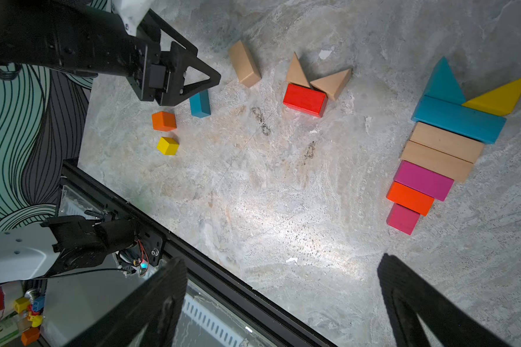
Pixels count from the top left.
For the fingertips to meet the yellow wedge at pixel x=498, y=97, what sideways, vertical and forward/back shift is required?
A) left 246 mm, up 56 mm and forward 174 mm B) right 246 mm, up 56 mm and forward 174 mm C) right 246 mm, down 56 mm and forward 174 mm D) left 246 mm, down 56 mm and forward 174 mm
B
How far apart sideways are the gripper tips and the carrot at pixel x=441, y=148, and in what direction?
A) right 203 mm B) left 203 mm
A
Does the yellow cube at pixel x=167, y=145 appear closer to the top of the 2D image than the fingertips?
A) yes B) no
A
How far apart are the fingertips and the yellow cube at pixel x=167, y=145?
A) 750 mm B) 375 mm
B
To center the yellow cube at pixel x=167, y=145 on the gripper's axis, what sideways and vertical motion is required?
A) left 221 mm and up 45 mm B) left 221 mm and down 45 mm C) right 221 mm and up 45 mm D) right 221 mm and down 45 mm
B
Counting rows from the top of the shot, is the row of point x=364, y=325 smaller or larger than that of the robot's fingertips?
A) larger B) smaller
A
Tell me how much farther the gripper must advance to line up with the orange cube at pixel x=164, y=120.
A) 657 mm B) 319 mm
B
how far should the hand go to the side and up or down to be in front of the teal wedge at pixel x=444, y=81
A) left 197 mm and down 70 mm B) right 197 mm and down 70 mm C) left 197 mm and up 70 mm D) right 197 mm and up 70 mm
D
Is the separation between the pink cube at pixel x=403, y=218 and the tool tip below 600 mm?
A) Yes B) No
A
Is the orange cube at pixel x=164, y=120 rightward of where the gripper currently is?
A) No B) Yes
A
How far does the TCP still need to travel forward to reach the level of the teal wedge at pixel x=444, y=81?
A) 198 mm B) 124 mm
A
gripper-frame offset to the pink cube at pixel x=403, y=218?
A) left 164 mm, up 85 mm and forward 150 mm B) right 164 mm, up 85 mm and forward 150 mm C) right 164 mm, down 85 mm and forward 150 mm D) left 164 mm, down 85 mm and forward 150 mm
C
